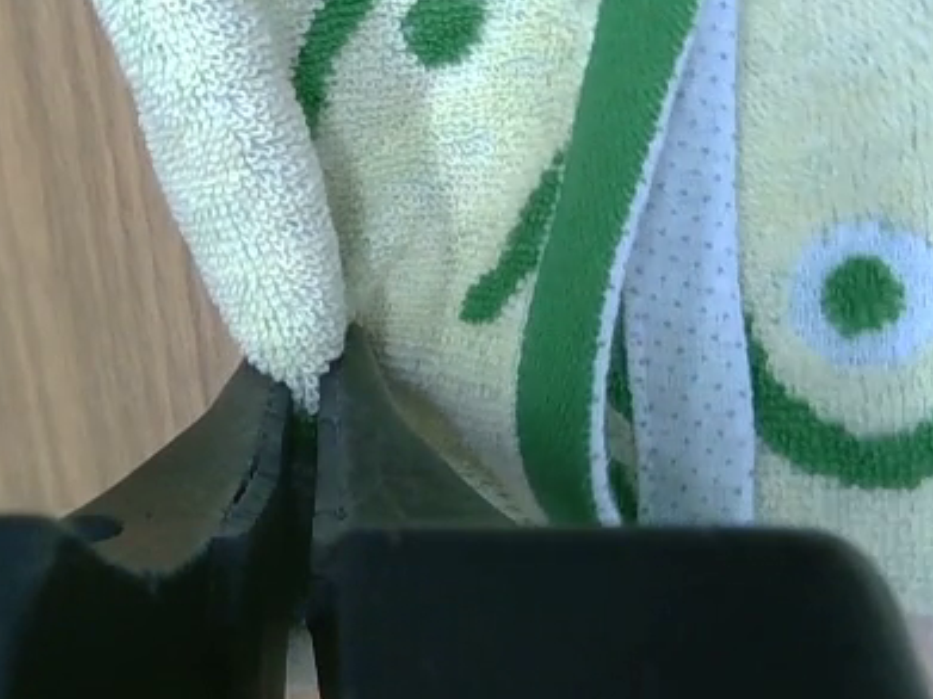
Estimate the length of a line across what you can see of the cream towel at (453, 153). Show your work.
True size ~ 7.7 cm
Edges: (162, 179), (733, 129)
Size in the image = sqrt((733 - 162)**2 + (179 - 129)**2) = 573 px
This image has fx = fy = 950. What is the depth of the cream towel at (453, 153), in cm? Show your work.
Distance from the camera = focal length * true size / size in the image = 950 * 7.7 / 573 = 12.8 cm
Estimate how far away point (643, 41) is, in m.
0.13
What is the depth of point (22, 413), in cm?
20.0
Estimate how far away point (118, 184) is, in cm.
18.4
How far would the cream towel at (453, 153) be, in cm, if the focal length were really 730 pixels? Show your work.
Distance from the camera = focal length * true size / size in the image = 730 * 7.7 / 573 = 9.8 cm
